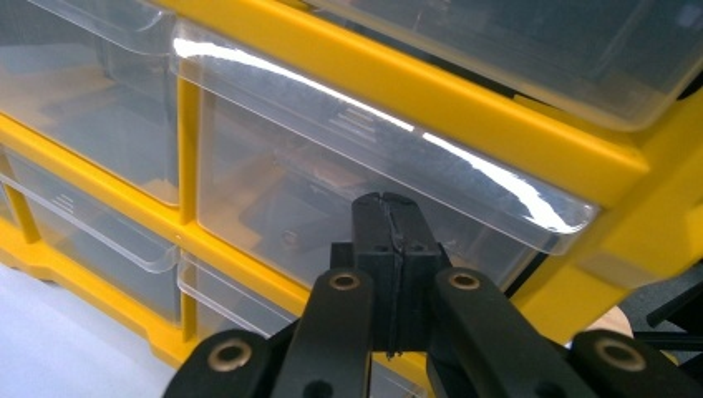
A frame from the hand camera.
Query: Estimate the distance that separates the surface at column 191, row 216 and the surface at column 685, row 325. [cm]
Result: 127.5 cm
Query: Estimate the distance that separates the surface at column 489, row 252 and the surface at column 395, row 100. [cm]
Result: 4.2 cm
Query: Estimate the distance that separates the surface at column 519, row 322 and the surface at column 402, row 339. [cm]
Result: 3.1 cm
Query: So is the surface at column 685, row 325 further from the camera than 40 cm, would you say? (Y/N)
Result: Y
